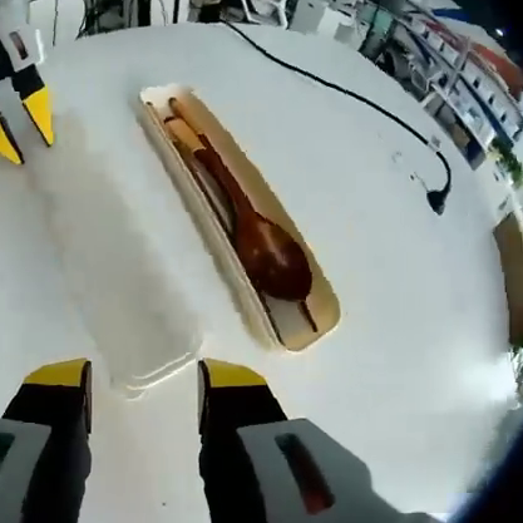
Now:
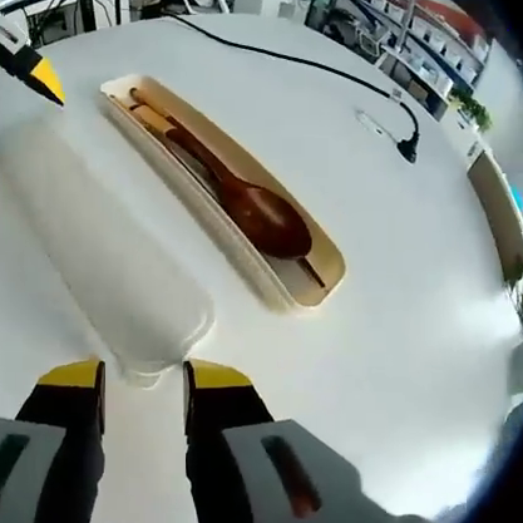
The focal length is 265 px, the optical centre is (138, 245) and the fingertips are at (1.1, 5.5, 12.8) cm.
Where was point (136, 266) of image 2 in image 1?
[139, 281]
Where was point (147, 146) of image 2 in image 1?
[172, 162]
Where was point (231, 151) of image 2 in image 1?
[253, 182]
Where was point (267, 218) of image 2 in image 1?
[272, 256]
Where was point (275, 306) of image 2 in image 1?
[263, 342]
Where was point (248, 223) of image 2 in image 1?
[252, 259]
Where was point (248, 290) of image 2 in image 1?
[240, 322]
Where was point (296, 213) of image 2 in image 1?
[303, 255]
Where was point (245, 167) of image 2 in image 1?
[263, 201]
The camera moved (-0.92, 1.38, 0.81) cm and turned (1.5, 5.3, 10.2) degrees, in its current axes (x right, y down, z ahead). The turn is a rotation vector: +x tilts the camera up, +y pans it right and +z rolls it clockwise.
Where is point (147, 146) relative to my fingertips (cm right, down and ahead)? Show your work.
In image 1: (172, 162)
Lens distortion: too large to triangulate
Estimated depth ≈ 18.8 cm
Right of the camera ≈ 0.7 cm
Down from the camera ≈ -7.5 cm
Offset = (right, down, depth) - fingertips = (0.7, -7.5, 18.8) - (1.1, 5.5, 12.8) = (-0.4, -13.0, 6.0) cm
If I closed now, would that point be between the fingertips? no
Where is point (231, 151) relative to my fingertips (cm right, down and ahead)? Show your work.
In image 1: (253, 182)
Lens distortion: significant, but it mostly cancels in the depth
Without the rotation = (253, 182) rotated by (-1.5, -5.3, -10.2) degrees = (213, 175)
Disparity in y = 175 - 151 = 24 px
Pixels from centre = 175 - 245 = -70 px
Depth = (focal length * move down - pixels from centre * move ahead) / disparity = (265 * 1.38 - (-70) * 0.81) / 24 = (365.7 - (-56.7)) / 24 = 422.4 / 24 = 17.6 cm
Right of the camera ≈ 6.8 cm
Down from the camera ≈ -6.9 cm
Offset = (right, down, depth) - fingertips = (6.8, -6.9, 17.6) - (1.1, 5.5, 12.8) = (5.7, -12.4, 4.8) cm
If I closed now, would that point be between the fingertips? no
